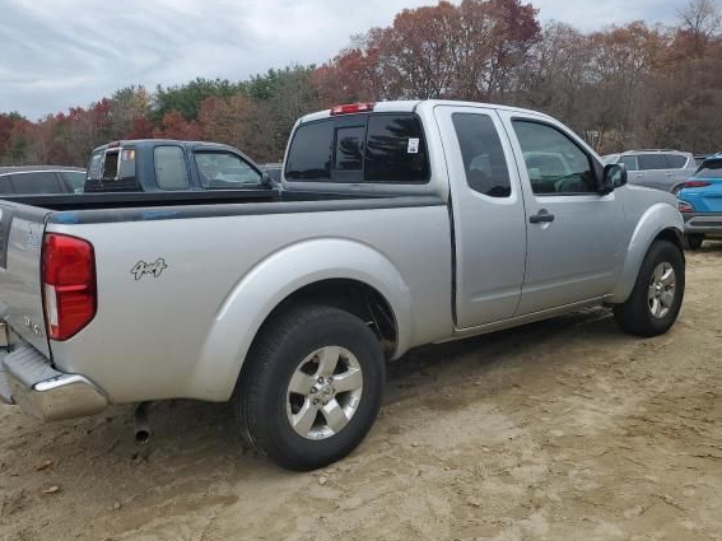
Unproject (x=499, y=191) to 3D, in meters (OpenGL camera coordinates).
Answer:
(0.87, 0.49, -4.03)

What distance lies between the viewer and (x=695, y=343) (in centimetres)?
521

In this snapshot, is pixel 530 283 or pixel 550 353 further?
pixel 550 353

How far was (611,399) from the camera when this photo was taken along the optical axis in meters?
4.08

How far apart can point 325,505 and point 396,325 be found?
1.03 m

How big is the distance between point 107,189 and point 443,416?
5.87 meters

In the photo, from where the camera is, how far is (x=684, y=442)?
3.47 metres

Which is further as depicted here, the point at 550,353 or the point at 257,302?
the point at 550,353

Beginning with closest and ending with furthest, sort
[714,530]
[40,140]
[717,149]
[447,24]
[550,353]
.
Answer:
[714,530]
[550,353]
[717,149]
[447,24]
[40,140]

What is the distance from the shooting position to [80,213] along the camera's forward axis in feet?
8.05

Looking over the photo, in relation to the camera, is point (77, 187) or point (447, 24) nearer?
point (77, 187)

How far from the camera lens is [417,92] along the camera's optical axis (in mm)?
43547

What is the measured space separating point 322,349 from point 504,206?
62.3 inches

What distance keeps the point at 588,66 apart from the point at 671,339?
44.9m

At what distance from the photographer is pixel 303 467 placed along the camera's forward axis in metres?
3.14

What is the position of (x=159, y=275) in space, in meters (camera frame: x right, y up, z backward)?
(-0.81, -0.02, -2.60)

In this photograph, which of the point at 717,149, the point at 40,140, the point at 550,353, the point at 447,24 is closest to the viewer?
the point at 550,353

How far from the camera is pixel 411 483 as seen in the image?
3091 mm

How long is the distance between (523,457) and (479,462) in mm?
241

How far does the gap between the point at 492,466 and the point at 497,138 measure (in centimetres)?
206

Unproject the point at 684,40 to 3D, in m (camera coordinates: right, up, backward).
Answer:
(22.69, 16.17, -45.33)

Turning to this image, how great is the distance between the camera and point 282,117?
46142 mm

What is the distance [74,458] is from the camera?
3450 millimetres
